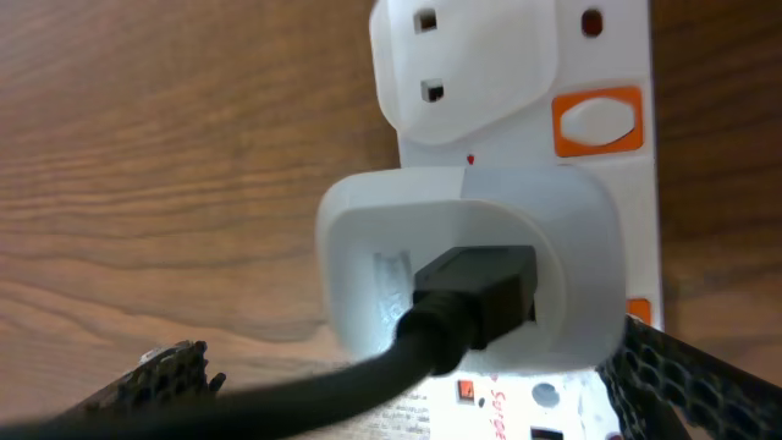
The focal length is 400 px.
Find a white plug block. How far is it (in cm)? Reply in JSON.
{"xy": [466, 50], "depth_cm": 10.4}
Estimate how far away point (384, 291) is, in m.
0.09
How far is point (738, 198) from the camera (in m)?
0.11
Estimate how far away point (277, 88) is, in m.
0.16
